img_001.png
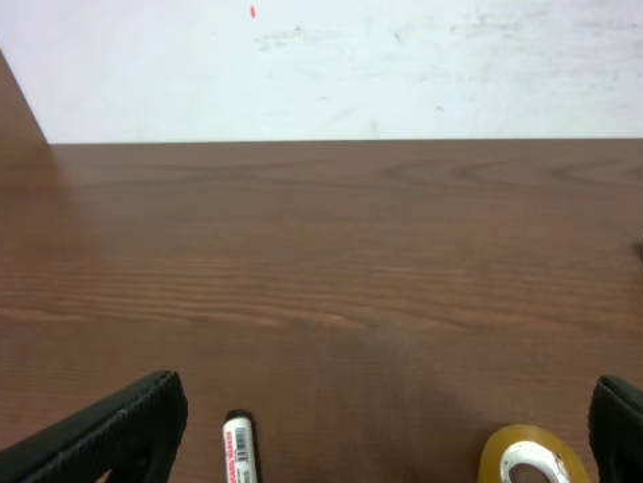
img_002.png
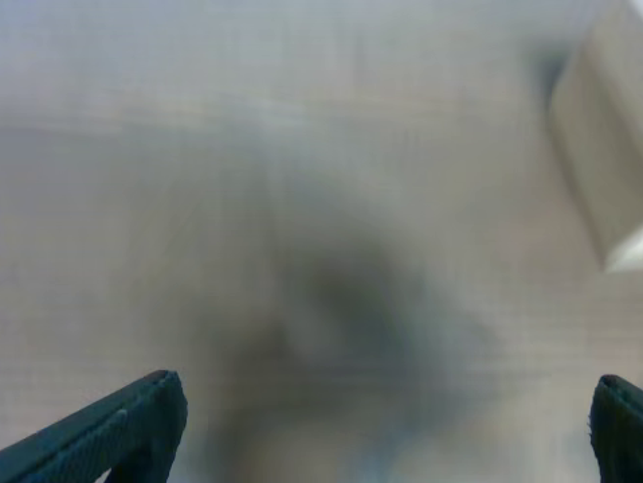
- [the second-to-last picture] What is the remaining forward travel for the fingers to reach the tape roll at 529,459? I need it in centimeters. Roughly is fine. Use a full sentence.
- The approach-axis offset between the TCP and the tape roll at 529,459 is 8 cm.
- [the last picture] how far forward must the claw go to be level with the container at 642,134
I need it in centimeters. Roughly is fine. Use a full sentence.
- For the fingertips to be even with the container at 642,134, the arm must advance 15 cm.
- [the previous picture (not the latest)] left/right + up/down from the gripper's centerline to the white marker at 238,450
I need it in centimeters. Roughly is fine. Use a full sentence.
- In the wrist camera view, aligning the jaws with the white marker at 238,450 takes a move of 8 cm left and 14 cm down.
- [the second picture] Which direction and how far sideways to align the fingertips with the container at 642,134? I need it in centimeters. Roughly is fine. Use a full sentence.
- I need to move sideways to line up with the container at 642,134, and the move is 13 cm right.
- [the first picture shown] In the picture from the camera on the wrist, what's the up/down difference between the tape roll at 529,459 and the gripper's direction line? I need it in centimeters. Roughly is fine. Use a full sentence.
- Seen from the wrist camera, the tape roll at 529,459 sits off the gripper axis vertically, at 13 cm down.
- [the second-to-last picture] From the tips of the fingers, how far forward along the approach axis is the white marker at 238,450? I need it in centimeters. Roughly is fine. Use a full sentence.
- The gripper's remaining advance to be level with the white marker at 238,450 is 9 cm.
